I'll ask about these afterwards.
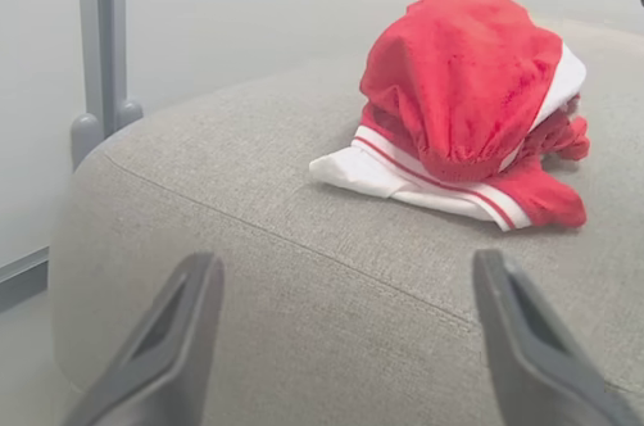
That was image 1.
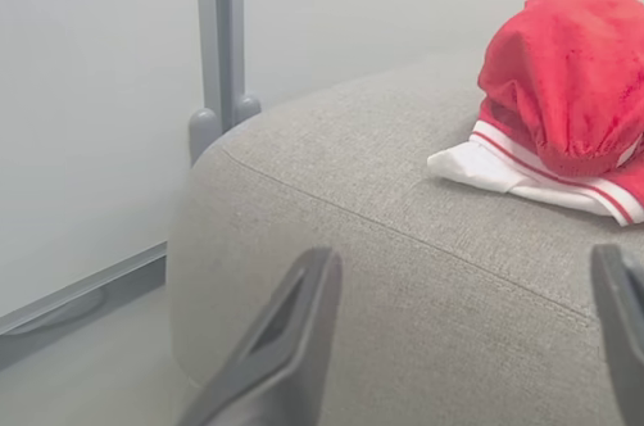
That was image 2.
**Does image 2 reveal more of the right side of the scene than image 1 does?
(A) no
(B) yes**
(A) no

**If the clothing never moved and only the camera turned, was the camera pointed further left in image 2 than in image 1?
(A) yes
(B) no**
(A) yes

